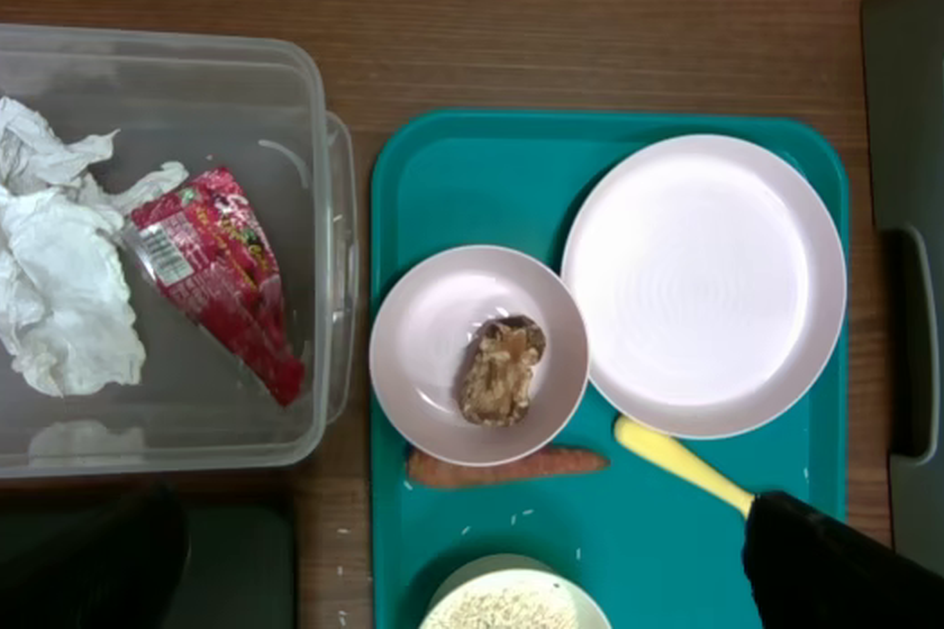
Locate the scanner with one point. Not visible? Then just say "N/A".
N/A
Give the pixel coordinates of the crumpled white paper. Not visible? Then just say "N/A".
45,267
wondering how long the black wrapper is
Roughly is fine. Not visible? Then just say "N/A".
N/A
